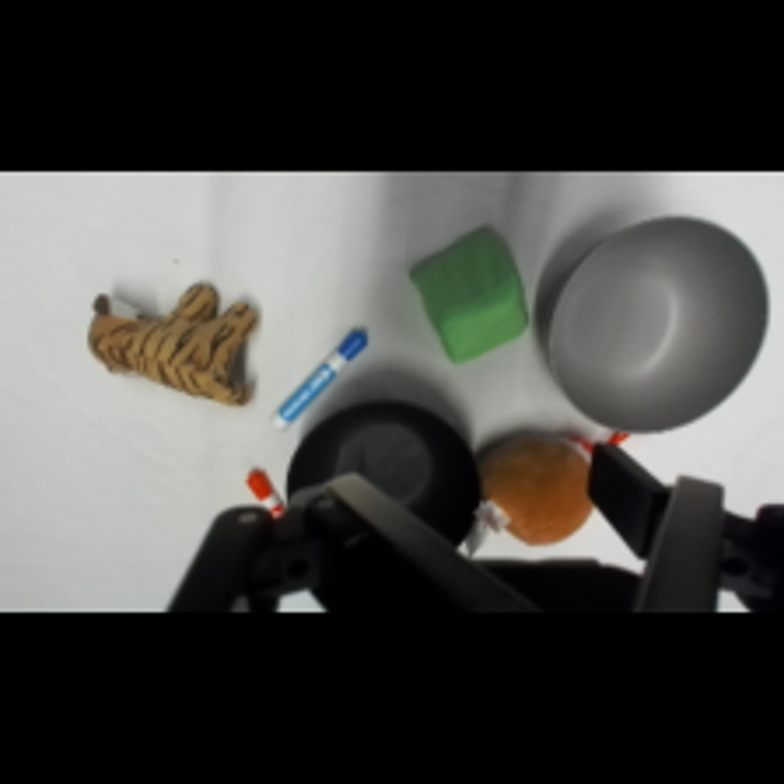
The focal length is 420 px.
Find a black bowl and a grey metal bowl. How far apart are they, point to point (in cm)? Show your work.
Black bowl: pixel (414, 460), depth ≈ 43.7 cm
Grey metal bowl: pixel (666, 316), depth ≈ 39.4 cm
Gap across the image ≈ 27.1 cm
Depth gap = 43.7 − 39.4 = 4.3 cm
Straight-line distance = √(gap across the image² + depth gap²) = √(27.1² + 4.3²) = 27.4 cm
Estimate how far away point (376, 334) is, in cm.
40.1
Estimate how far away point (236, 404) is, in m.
0.369
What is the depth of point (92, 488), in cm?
44.2
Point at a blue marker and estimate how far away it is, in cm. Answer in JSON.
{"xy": [355, 344], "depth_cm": 38.9}
